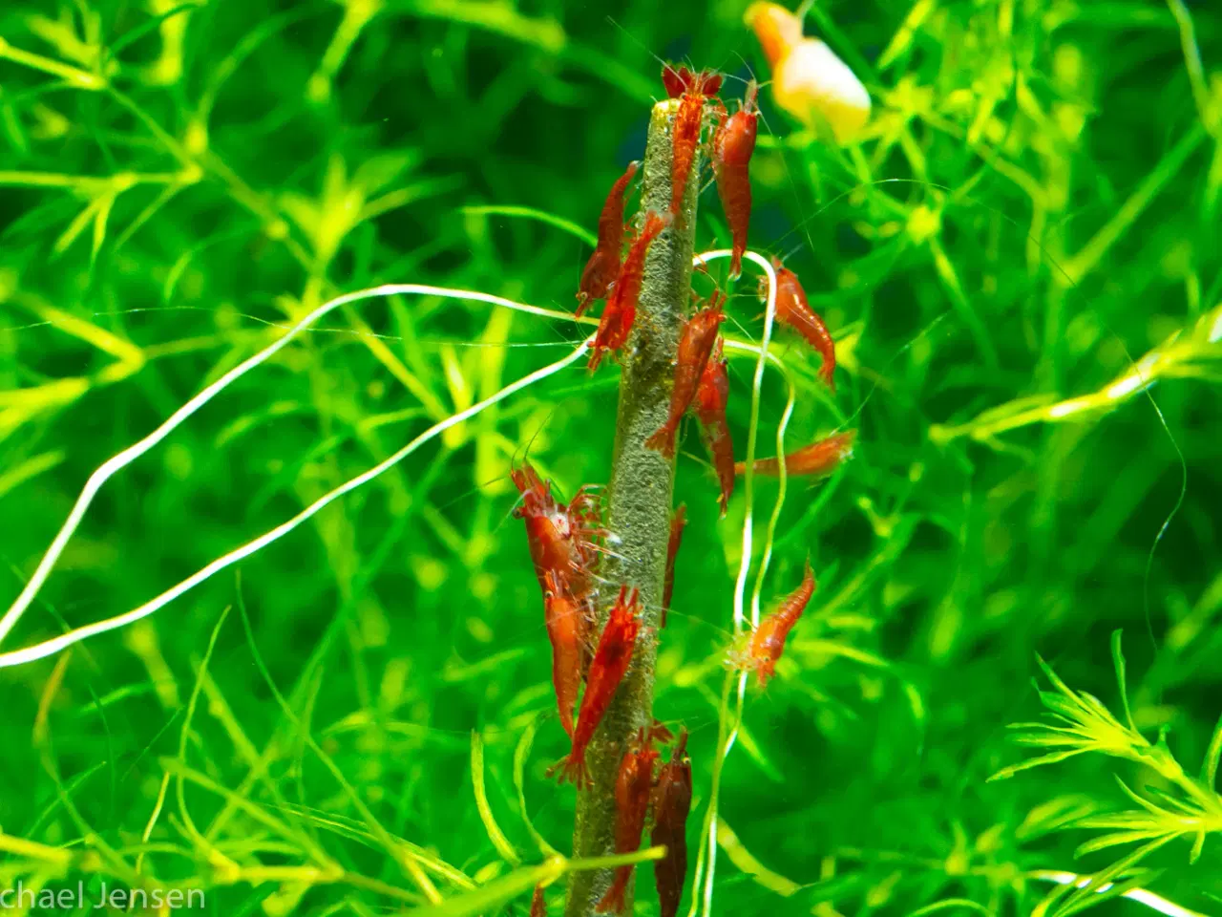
Length of the orange shrimp at <601, 684> (longest side), in centimeters? A rough figure will do. Reply in plain English.
=> That's around 2 centimetres.
